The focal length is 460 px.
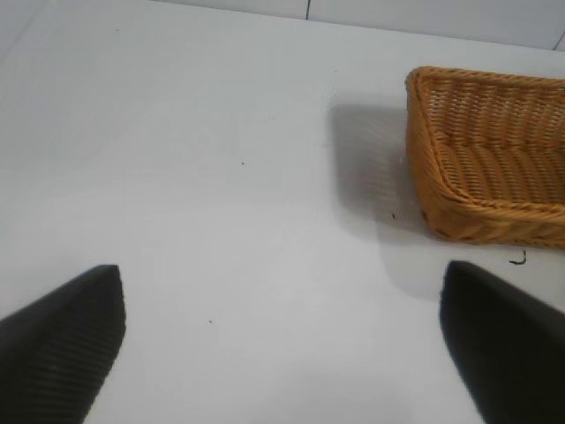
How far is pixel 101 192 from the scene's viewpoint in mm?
449

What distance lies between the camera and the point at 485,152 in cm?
52.2

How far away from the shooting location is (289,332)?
383 millimetres

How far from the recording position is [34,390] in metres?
0.083

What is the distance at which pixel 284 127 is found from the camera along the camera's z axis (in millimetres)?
533

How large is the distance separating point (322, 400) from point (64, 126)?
0.383 metres

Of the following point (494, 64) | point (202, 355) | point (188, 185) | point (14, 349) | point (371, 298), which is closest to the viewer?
point (14, 349)

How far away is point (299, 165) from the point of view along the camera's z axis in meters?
0.499

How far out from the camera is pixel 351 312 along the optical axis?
1.314 feet

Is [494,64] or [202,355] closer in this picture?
[202,355]

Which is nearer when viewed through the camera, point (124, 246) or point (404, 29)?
point (124, 246)

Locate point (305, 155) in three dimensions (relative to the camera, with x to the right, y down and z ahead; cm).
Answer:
(2.0, -4.9, 50.9)

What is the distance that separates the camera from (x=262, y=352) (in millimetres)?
370

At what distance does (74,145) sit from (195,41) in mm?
228

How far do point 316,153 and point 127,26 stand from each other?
12.76 inches

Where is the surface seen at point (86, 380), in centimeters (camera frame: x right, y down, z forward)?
(-4.5, 4.0, 10.3)

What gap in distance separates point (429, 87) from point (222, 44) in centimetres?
28.8

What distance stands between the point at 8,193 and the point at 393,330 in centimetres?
37.9

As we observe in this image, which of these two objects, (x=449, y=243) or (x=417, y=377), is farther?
(x=449, y=243)

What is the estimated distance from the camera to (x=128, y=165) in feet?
1.551

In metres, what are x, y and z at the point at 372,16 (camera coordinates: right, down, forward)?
(0.123, -0.270, 0.672)

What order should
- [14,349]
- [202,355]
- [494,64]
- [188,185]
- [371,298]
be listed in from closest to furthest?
[14,349]
[202,355]
[371,298]
[188,185]
[494,64]

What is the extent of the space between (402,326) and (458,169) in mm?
197
